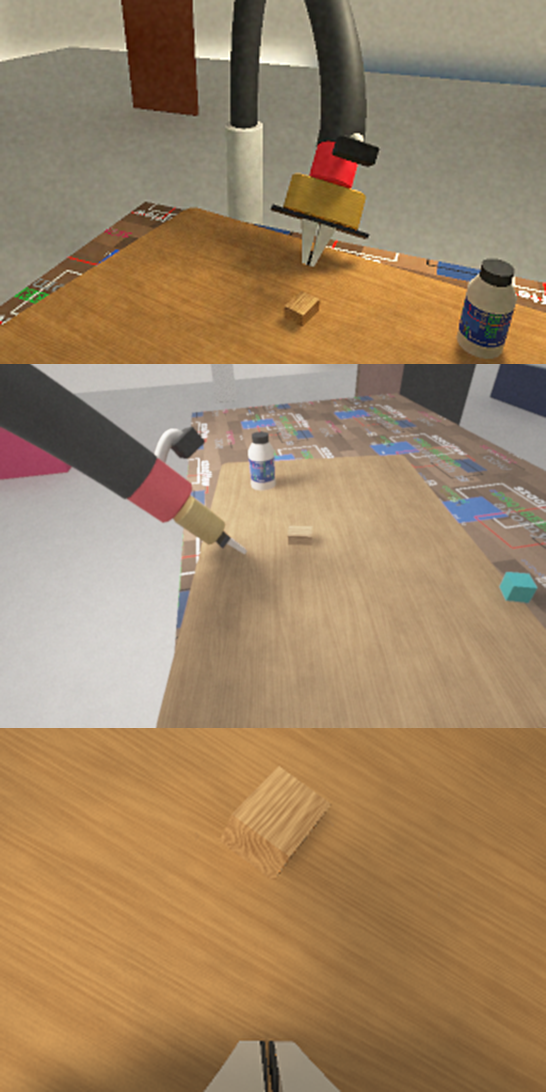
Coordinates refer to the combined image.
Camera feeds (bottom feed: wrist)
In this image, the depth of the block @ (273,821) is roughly 173 millimeters.
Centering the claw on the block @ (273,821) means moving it 5 millimeters right and 66 millimeters up.
